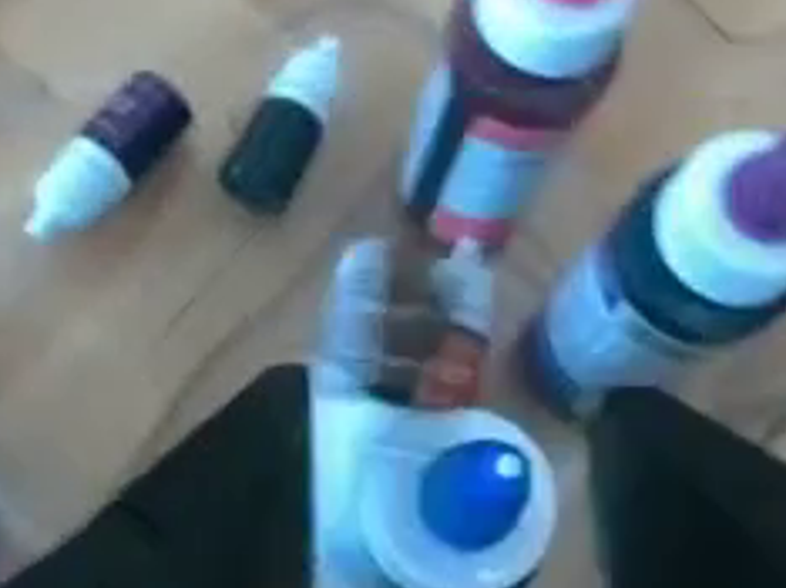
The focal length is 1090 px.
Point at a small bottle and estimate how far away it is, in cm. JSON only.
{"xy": [545, 1], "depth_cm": 18.5}
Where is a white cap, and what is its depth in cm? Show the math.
Location: (82, 183)
Edge pixels: (30, 235), (108, 156)
Size in pixels = √((108 - 30)² + (235 - 156)²) = 111 px
Real size ≈ 2.8 cm
Distance = focal length · real size / size in pixels = 1090 · 2.8 / 111 = 27.5 cm
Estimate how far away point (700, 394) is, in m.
0.27
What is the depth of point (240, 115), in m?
0.29
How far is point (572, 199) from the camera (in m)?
0.29
